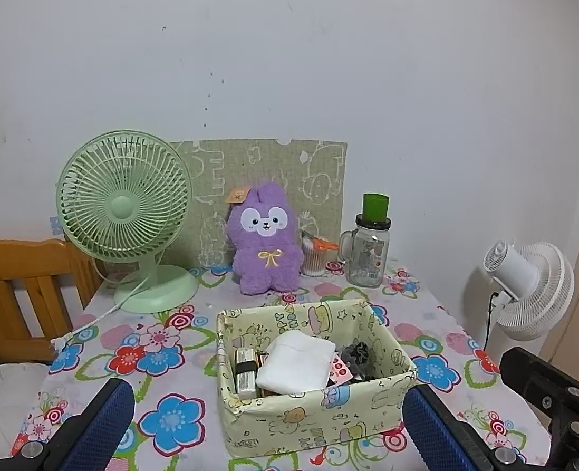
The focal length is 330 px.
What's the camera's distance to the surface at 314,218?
74.0 cm
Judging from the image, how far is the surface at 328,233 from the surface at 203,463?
57.4 cm
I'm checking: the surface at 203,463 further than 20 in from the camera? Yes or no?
No
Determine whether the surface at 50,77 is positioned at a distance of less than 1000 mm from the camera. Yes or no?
Yes
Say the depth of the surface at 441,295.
88.5 cm
